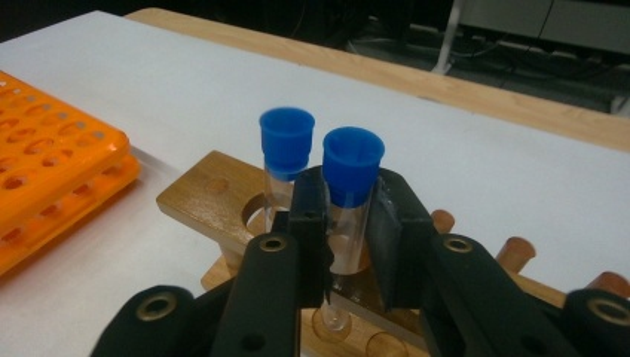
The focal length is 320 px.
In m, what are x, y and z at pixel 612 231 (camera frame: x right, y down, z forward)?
(0.199, 0.036, 0.214)

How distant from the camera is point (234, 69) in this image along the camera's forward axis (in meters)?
0.382

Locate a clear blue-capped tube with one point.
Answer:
[351, 185]

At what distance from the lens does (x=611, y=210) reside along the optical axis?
0.744 feet

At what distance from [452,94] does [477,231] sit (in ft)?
0.701

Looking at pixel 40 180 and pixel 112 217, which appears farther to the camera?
pixel 112 217

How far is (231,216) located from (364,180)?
0.214 feet

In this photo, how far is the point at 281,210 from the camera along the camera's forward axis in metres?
0.093

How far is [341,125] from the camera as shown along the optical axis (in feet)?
0.987

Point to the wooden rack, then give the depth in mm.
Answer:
(223, 201), 126 mm

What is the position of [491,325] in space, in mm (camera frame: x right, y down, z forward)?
(27, 22, 48)

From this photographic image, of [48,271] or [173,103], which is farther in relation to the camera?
[173,103]

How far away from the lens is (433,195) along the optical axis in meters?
0.239

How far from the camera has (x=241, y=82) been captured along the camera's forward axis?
36.0cm

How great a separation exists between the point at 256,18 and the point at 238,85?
134.1cm

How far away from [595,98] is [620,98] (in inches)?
3.55

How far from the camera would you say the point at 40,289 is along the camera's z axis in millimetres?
192

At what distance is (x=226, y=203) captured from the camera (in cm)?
12.5

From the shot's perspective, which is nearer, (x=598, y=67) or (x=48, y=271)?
(x=48, y=271)
